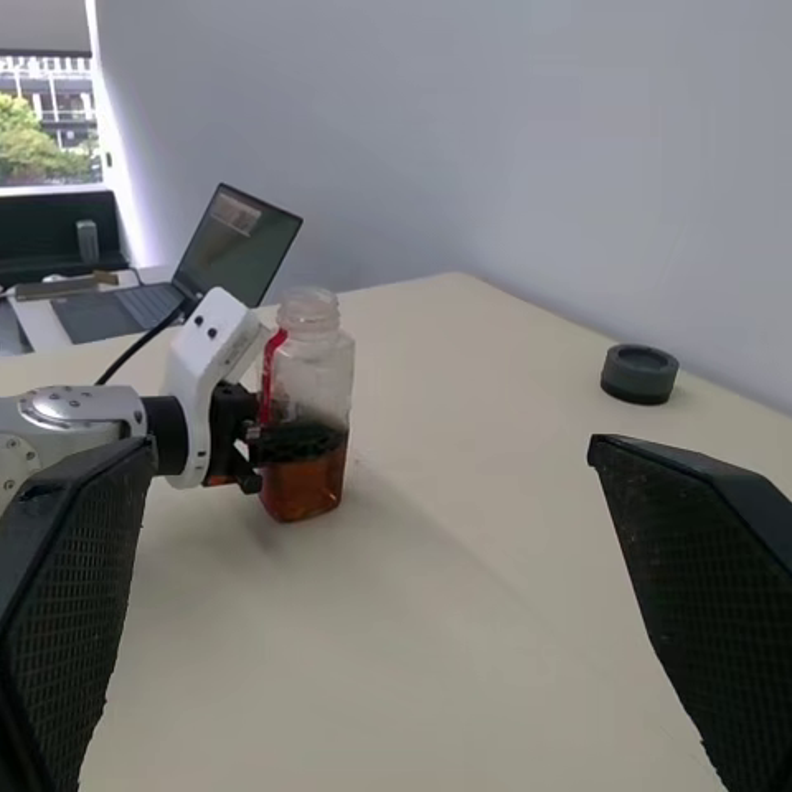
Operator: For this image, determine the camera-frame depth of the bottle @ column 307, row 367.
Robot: About 15.2 inches.
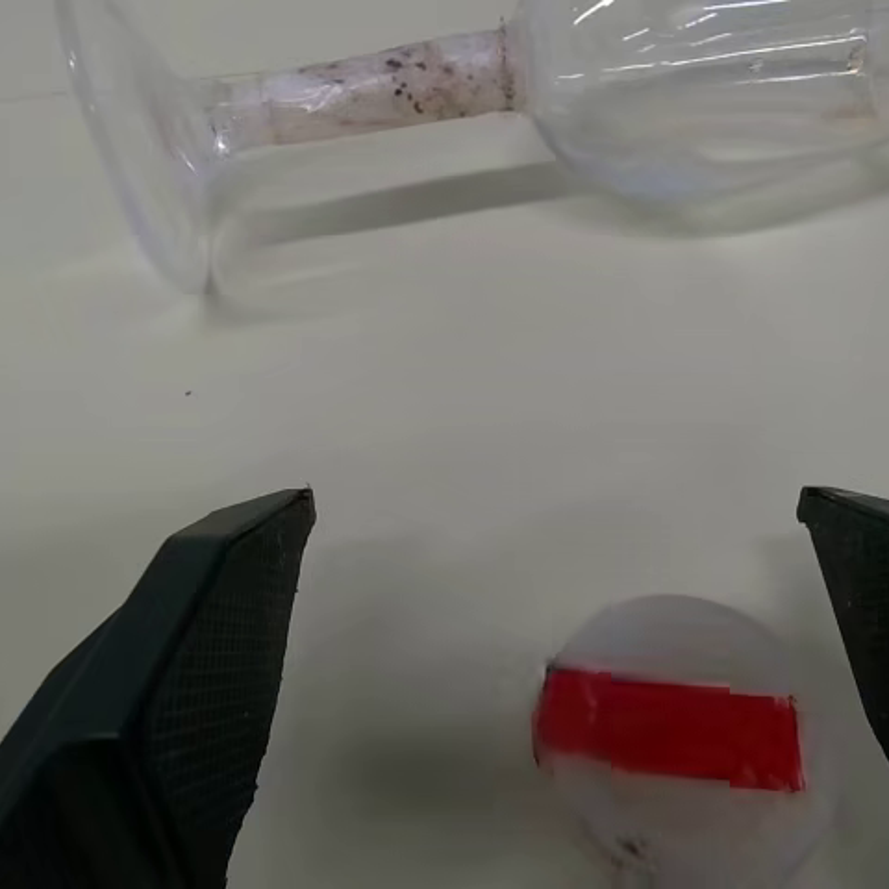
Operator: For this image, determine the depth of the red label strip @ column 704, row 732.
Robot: About 3.4 inches.
